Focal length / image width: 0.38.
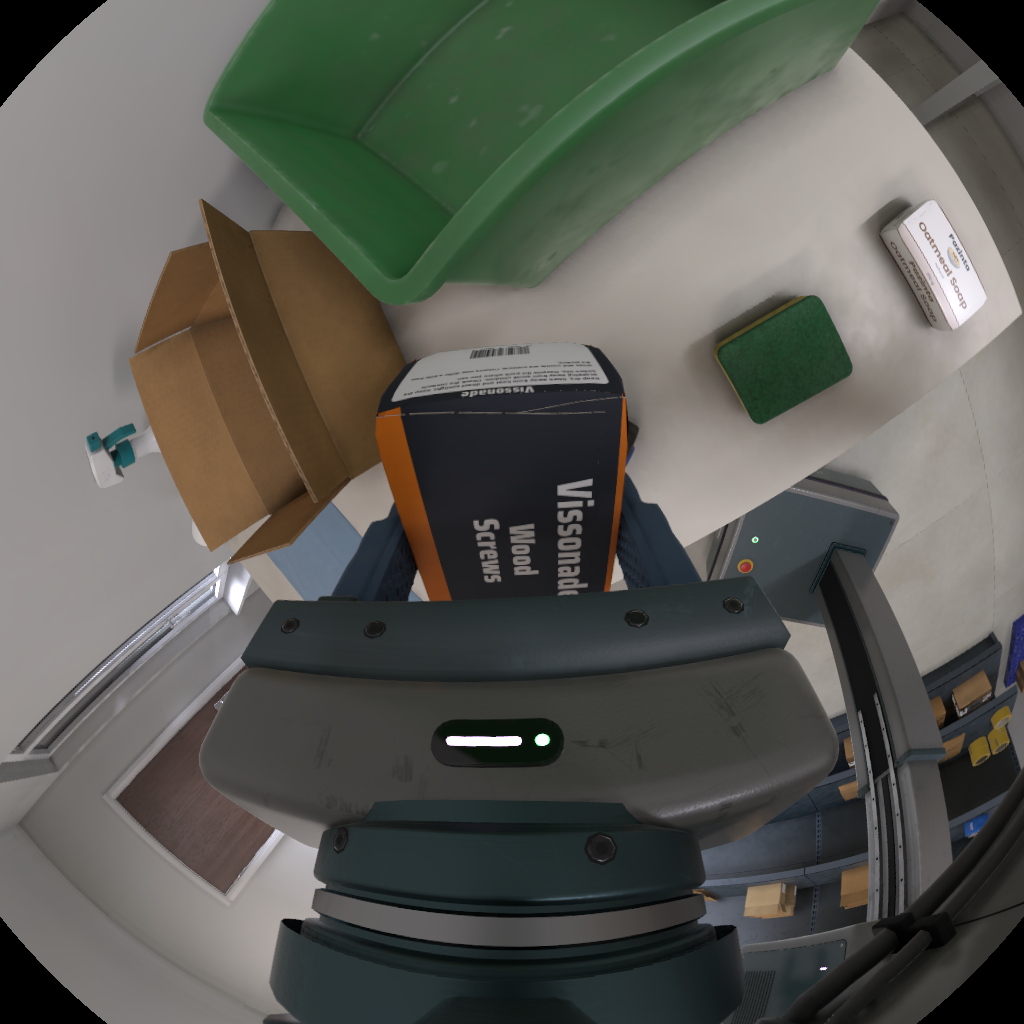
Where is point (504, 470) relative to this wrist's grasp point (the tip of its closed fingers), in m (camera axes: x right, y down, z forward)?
(-0.003, -0.006, -0.054)

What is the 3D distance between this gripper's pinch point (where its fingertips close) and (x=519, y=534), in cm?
4.1

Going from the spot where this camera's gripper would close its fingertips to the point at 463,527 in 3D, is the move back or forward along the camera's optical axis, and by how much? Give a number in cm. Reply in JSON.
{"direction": "back", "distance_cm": 4.0}

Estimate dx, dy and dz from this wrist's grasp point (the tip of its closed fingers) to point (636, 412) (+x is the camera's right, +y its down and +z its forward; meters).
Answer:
(0.102, -0.077, 0.146)

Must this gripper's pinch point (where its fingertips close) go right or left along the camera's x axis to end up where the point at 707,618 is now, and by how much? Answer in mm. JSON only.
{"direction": "right", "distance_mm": 36}

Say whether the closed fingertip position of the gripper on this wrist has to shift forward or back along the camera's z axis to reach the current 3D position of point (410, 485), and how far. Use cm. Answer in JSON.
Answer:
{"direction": "back", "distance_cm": 5.1}

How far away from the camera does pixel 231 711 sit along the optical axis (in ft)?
0.170

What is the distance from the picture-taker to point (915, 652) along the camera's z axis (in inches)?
40.73

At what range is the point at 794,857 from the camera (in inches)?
44.08

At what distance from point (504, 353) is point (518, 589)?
8.4 cm

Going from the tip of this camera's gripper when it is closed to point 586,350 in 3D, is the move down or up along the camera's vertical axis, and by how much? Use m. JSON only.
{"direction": "up", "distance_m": 0.048}

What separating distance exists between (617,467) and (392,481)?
0.066 m

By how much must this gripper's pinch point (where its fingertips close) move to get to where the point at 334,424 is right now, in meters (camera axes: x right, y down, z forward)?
(-0.140, -0.062, 0.117)

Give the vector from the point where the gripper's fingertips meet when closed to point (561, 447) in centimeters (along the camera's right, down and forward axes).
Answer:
(1.2, -1.1, -5.9)

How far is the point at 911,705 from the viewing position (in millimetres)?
384

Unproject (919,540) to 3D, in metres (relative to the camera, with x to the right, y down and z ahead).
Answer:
(1.500, 0.105, 0.886)

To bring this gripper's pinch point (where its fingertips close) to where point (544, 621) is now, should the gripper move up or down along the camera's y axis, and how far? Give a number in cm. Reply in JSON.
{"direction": "down", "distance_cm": 2.6}

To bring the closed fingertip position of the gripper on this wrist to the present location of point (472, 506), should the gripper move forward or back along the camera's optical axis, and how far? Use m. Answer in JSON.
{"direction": "back", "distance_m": 0.046}

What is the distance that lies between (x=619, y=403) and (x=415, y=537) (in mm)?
76

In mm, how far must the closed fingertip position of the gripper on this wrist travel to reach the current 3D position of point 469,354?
62
